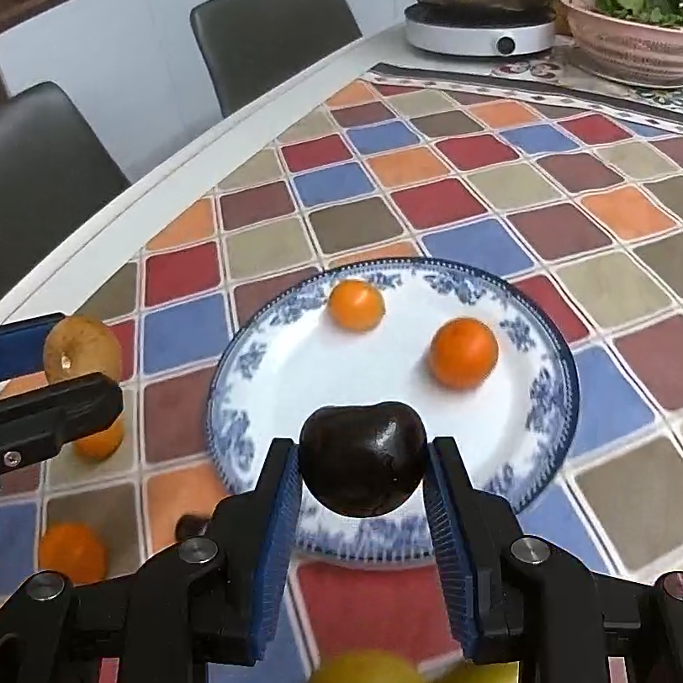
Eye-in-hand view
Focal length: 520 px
Does the width of the small orange near (463, 351) fall short of 30 mm? Reply YES or NO.
=> NO
how far and which way, in camera directions (left/right, up/down, forward/back), is the small orange near (463, 351) from the glossy blue-rimmed plate near (291, 362)?
=> 102 mm right / 11 mm up / 46 mm back
